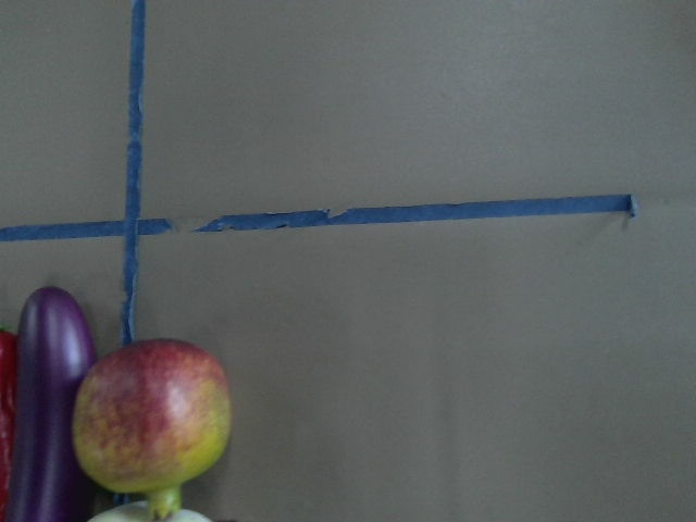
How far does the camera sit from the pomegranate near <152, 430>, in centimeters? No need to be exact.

23 centimeters

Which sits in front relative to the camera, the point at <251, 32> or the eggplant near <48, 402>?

the eggplant near <48, 402>

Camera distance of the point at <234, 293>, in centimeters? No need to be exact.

31 centimeters

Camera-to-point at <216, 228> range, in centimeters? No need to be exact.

32 centimeters

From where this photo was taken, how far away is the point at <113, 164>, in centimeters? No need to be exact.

33 centimeters

